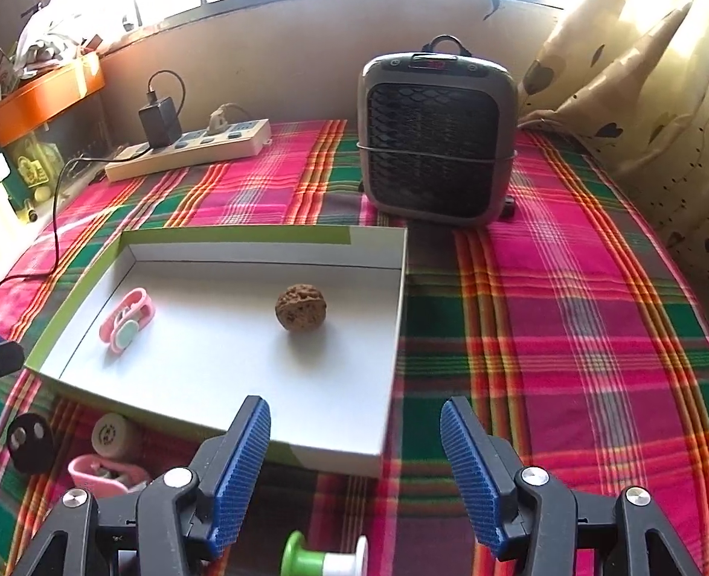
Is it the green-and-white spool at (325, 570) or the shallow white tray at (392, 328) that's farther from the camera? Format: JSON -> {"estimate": "shallow white tray"}
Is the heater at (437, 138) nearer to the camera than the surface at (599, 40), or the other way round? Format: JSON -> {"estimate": "heater at (437, 138)"}
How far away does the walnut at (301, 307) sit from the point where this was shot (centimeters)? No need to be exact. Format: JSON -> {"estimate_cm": 21}
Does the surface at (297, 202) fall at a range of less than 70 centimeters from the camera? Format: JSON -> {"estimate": true}
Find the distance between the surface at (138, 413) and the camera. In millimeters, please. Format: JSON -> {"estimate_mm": 158}
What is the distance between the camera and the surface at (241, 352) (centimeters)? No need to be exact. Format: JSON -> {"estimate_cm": 22}
